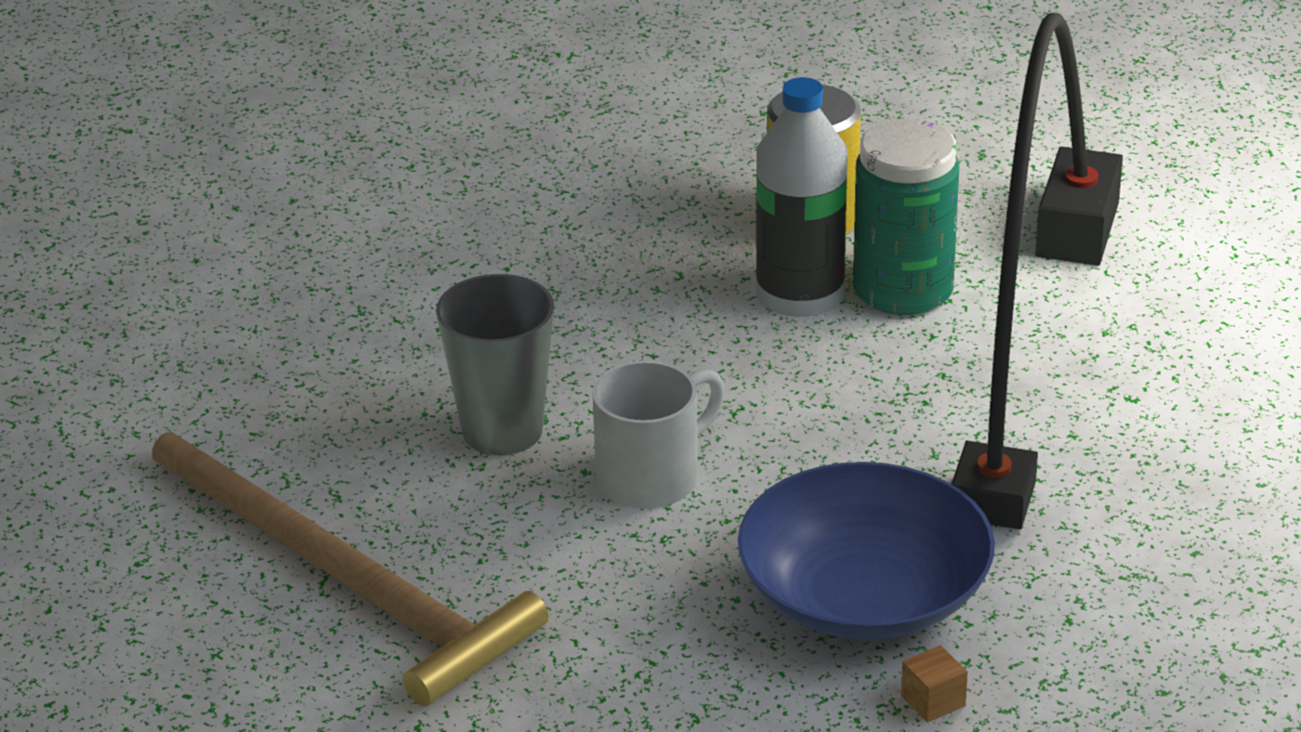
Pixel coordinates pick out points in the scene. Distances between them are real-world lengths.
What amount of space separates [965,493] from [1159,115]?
1.988 feet

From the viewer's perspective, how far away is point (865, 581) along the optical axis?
2104 mm

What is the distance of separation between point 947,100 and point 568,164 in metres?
0.336

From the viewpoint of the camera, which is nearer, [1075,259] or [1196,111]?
[1075,259]

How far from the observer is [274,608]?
6.886 ft

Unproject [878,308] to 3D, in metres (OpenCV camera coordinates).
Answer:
(0.177, -0.044, 2.362)

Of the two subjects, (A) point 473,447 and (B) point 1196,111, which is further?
(B) point 1196,111

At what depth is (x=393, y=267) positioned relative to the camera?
243.1cm

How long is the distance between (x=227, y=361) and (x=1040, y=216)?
0.644 meters

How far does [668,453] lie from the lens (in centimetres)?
215.5

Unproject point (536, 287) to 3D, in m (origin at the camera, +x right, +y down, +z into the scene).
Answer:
(-0.082, -0.057, 2.212)

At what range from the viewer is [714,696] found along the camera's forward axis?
2019mm

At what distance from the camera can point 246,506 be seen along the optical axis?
2158 millimetres

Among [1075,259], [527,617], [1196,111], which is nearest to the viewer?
[527,617]

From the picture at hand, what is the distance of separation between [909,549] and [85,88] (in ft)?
3.074

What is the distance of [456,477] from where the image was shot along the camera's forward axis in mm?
2213

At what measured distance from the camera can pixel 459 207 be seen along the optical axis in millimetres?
2500
